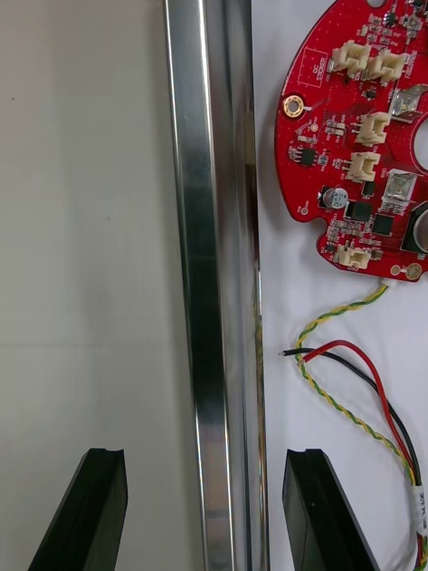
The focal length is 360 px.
Q1. Could you work out the distance between the white tag at (418, 504) and the spot at pixel (141, 500)?
A1. 0.119 m

Q2. Of the white tag at (418, 504) and the spot at pixel (54, 107), which is a longer way from the camera?
A2. the white tag at (418, 504)

Q3. What's the depth to the spot at pixel (33, 449)?
A3. 0.154 m

Q4. What distance is the spot at pixel (333, 450) from the camera at?
A4. 0.148 m

Q5. Give the depth of the spot at pixel (97, 305) relative to the camera.
A5. 0.139 m

